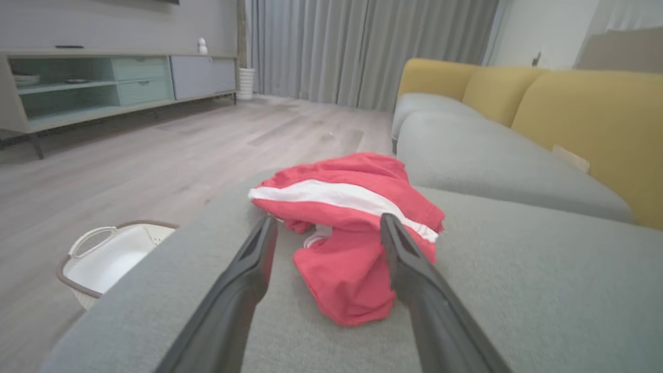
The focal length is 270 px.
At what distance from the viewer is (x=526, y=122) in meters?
1.390

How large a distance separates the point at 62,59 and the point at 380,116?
2855mm

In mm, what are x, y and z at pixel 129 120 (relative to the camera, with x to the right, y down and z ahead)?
(-1559, -511, 2006)

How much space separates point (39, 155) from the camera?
1.249 meters

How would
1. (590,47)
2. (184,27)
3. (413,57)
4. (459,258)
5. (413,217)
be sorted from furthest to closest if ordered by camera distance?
(413,57)
(184,27)
(590,47)
(459,258)
(413,217)

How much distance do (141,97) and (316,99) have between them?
242.1cm

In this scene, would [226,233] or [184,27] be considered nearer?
[226,233]

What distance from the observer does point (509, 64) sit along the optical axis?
8.070 ft

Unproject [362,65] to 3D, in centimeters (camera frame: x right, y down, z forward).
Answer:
(41.5, -159.9, 357.4)

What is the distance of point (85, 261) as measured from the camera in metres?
0.576

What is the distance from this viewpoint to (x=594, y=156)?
0.882 meters

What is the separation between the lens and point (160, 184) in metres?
1.174

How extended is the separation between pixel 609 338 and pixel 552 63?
2.221m

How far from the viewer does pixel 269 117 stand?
8.352 feet

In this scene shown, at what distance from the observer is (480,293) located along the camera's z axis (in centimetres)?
26.4

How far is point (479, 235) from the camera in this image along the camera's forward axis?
357 millimetres

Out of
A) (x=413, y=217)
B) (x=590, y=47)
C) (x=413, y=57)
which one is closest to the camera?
(x=413, y=217)

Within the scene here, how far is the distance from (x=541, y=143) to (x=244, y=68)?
122.60 inches

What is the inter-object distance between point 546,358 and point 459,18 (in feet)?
12.765

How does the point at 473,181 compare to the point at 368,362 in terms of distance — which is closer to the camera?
the point at 368,362

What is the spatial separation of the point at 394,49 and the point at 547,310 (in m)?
3.735

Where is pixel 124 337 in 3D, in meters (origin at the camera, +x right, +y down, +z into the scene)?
(-0.173, 0.126, 0.205)

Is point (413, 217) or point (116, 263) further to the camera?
point (116, 263)
